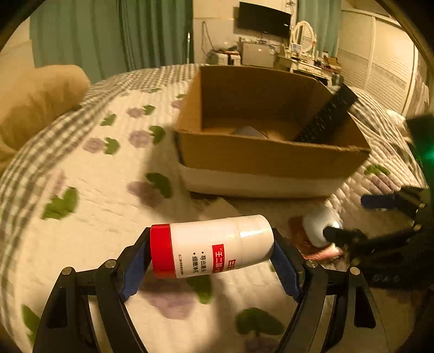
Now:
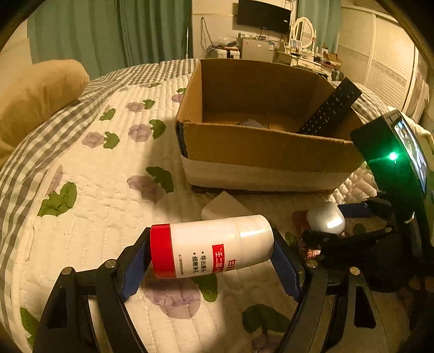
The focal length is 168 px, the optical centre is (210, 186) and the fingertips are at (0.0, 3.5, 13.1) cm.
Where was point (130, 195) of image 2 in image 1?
[130, 201]
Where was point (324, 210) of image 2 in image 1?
[320, 215]
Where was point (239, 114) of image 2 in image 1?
[238, 121]
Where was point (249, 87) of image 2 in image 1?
[247, 94]
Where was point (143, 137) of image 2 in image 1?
[143, 143]
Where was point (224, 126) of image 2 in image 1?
[221, 136]
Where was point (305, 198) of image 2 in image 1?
[300, 204]
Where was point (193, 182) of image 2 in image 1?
[191, 189]
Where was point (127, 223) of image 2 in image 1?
[126, 227]
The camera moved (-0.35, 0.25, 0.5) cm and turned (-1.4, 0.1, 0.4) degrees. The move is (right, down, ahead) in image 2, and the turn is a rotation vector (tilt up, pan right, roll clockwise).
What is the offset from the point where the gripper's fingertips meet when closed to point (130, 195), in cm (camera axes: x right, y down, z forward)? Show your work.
Same point in image 1: (130, 201)
Lens distortion: small
Corrected for the turn = (130, 201) rotated by (1.4, -0.1, -0.4) degrees = (130, 197)
Shift in y = 197 − 195 = 2 px, too small to triangulate
Depth ≈ 15.8 cm
Right of the camera ≈ -8.2 cm
Down from the camera ≈ 1.0 cm
Offset = (right, down, depth) − fingertips = (-8.2, 1.0, 15.8) − (0.0, 3.5, 13.1) = (-8.2, -2.5, 2.7) cm
Between the fingers? no
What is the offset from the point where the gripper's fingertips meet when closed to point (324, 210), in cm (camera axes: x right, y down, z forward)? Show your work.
Same point in image 1: (320, 215)
Lens distortion: too large to triangulate
Depth ≈ 16.5 cm
Right of the camera ≈ 13.7 cm
Down from the camera ≈ 2.9 cm
Offset = (right, down, depth) − fingertips = (13.7, 2.9, 16.5) − (0.0, 3.5, 13.1) = (13.7, -0.6, 3.4) cm
Between the fingers? no
